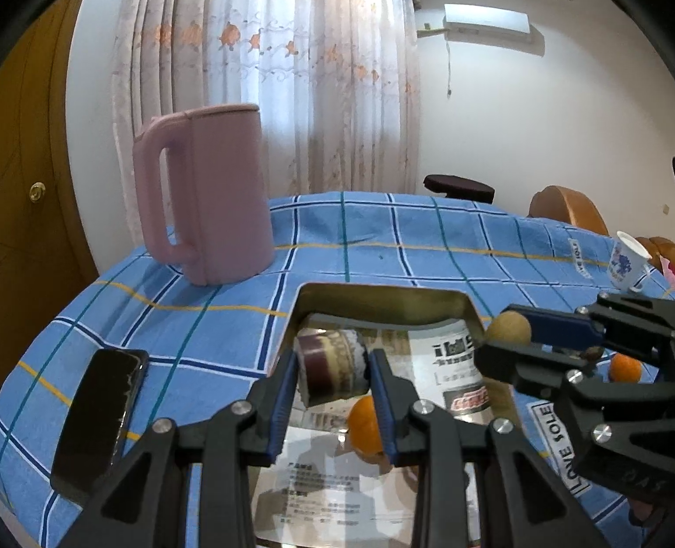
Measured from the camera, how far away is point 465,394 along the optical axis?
17.1 cm

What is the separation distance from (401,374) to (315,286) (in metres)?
0.103

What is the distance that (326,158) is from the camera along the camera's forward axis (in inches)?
51.85

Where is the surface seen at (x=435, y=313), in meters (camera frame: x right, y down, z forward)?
(0.090, 0.035, 0.231)

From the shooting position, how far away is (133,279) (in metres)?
0.269

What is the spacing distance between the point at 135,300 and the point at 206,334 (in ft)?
0.394

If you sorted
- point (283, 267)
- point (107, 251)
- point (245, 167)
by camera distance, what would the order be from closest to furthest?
point (245, 167) → point (283, 267) → point (107, 251)

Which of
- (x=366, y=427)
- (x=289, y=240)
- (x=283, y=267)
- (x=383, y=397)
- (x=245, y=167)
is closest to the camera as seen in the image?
(x=383, y=397)

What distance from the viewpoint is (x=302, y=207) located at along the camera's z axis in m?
0.422

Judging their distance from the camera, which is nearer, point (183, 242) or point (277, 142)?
point (183, 242)

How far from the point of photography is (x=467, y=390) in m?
0.174

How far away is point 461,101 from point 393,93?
76.9 cm

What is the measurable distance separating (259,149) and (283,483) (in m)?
0.330

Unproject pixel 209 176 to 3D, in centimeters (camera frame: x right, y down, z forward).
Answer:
(-13.7, -10.7, 25.3)

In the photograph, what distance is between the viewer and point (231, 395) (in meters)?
0.174

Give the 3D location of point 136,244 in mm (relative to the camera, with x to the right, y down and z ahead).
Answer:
(-624, -102, 660)

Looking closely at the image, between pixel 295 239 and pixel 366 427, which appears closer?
pixel 366 427

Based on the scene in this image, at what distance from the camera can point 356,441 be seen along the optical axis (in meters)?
0.128

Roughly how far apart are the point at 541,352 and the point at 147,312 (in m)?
0.342

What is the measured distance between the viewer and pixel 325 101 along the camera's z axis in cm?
119.2

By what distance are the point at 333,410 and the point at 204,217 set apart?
9.34 inches

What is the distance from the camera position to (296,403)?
171 mm

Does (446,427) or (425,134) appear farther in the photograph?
(425,134)
